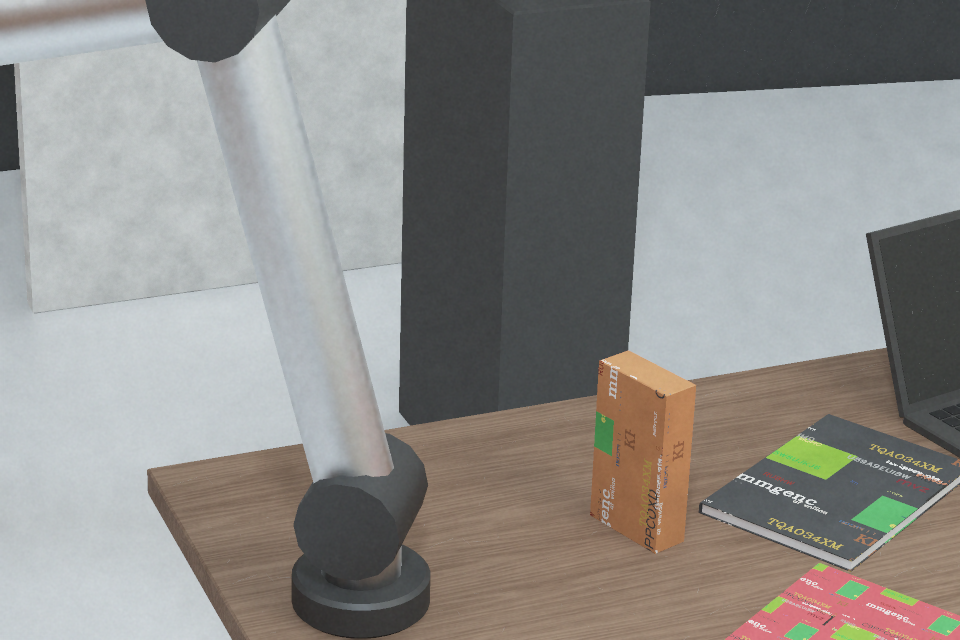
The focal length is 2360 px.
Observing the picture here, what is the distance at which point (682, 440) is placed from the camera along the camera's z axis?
2.15m

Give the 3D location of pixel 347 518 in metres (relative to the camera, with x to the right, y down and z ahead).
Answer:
(-0.112, 0.168, 1.993)

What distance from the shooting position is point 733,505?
7.356 feet

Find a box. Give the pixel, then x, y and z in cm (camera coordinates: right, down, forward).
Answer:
[642, 450], at (14.8, 11.9, 215.4)

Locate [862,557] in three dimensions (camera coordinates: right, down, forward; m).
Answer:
(0.353, 0.219, 2.177)

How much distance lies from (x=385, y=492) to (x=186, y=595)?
68.52 inches

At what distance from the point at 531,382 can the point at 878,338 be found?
106.6 centimetres

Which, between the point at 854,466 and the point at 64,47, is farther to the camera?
the point at 854,466

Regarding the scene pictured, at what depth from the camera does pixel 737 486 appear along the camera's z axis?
2.28m

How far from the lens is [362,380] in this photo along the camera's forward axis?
1980mm

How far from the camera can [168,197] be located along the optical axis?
4581 millimetres

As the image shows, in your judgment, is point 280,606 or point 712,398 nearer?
point 280,606

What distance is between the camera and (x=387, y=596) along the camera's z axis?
2.03 metres

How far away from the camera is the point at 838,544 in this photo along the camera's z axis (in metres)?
2.18

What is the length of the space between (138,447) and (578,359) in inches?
32.42

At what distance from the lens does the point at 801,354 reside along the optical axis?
14.821 ft

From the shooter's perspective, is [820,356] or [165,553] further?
[820,356]

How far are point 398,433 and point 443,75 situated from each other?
4.965 feet
